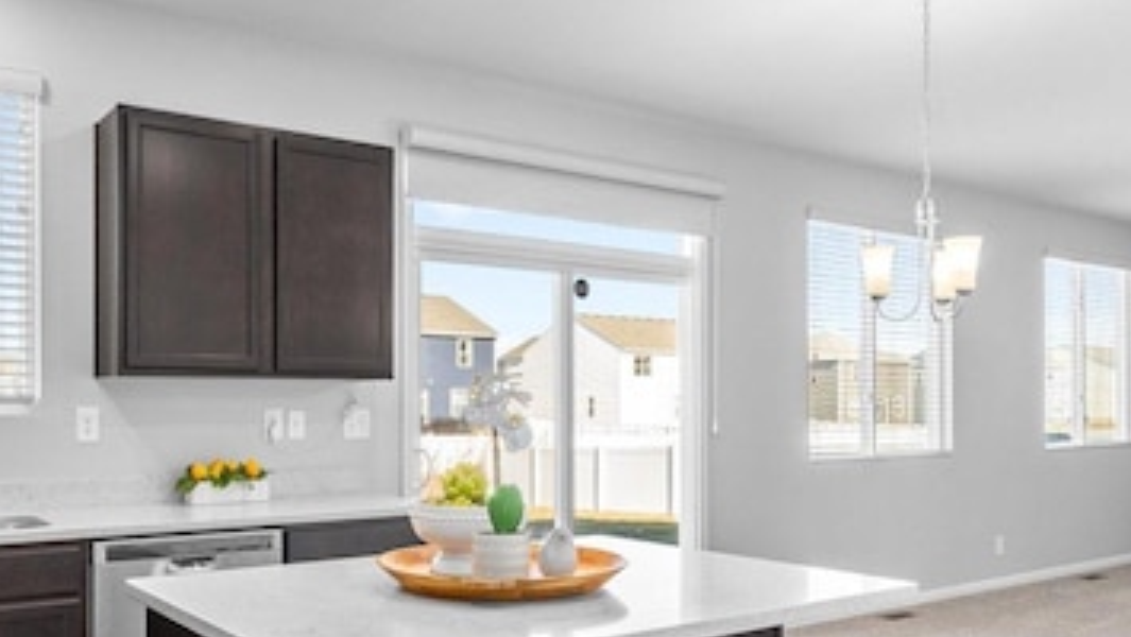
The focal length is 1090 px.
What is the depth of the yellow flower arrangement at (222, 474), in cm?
386.1
